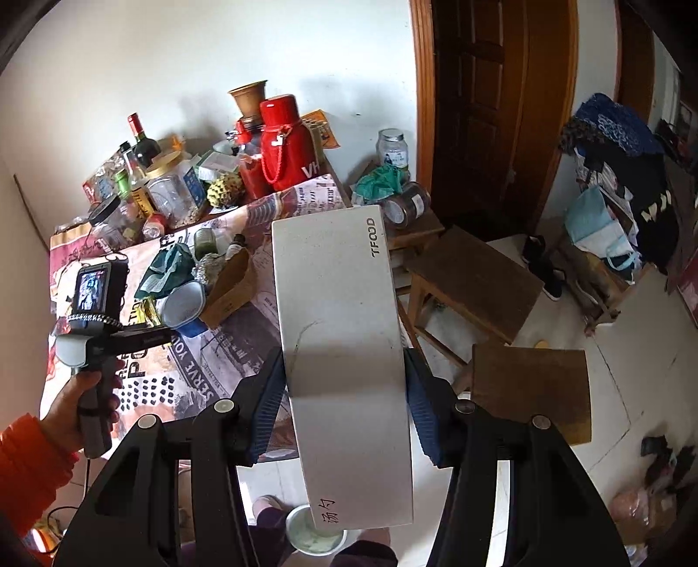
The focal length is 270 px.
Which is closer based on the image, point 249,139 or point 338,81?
point 249,139

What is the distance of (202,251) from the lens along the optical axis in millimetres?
394

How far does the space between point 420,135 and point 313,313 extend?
932mm

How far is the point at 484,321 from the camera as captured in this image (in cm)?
60.1

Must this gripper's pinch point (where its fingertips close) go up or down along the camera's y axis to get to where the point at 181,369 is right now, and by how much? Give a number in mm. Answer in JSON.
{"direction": "down", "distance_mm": 73}

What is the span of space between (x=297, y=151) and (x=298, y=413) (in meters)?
0.447

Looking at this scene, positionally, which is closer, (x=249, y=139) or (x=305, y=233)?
(x=305, y=233)

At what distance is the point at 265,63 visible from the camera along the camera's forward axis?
53.2 cm

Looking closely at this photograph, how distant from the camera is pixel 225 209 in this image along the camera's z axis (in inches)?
21.03

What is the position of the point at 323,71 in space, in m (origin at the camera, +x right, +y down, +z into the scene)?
(-0.048, -0.630, 0.590)

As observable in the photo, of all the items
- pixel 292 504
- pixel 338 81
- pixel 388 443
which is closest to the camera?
pixel 388 443

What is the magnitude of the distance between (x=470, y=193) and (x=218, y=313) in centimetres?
183.5

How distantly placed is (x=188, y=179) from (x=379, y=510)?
621mm

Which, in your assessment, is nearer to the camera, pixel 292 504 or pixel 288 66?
pixel 288 66

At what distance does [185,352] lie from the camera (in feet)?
1.059

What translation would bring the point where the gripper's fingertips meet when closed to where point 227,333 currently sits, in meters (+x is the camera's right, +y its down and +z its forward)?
(-0.153, 0.024, 0.204)

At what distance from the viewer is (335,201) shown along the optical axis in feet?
1.612

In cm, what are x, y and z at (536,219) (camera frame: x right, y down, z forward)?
(118.8, -42.2, 127.6)

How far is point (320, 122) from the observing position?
679mm

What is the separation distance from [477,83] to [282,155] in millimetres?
1513

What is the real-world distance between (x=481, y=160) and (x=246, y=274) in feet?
5.743

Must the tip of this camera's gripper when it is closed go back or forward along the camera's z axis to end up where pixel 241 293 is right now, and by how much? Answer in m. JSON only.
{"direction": "forward", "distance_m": 0.222}

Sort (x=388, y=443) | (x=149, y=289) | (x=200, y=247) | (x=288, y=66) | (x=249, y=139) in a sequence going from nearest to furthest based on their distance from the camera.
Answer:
(x=388, y=443) < (x=149, y=289) < (x=200, y=247) < (x=249, y=139) < (x=288, y=66)

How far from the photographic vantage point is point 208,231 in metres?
0.424

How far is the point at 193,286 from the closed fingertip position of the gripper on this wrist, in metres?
0.293

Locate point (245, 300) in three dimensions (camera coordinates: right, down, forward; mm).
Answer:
(-132, 16, 360)

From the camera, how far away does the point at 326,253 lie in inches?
4.30
